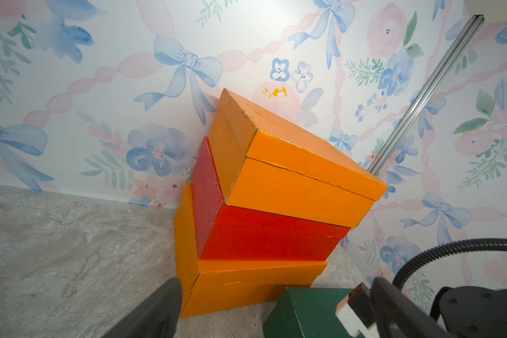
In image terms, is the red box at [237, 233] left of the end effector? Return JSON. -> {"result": true}
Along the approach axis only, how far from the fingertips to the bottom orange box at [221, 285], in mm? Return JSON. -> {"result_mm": 174}
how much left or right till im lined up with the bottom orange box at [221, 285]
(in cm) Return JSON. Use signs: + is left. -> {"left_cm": 10.2}
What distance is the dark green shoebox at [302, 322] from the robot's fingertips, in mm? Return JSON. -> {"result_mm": 322}
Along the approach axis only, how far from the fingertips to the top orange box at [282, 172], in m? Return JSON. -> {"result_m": 0.205}
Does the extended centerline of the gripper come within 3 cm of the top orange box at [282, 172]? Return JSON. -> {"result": false}
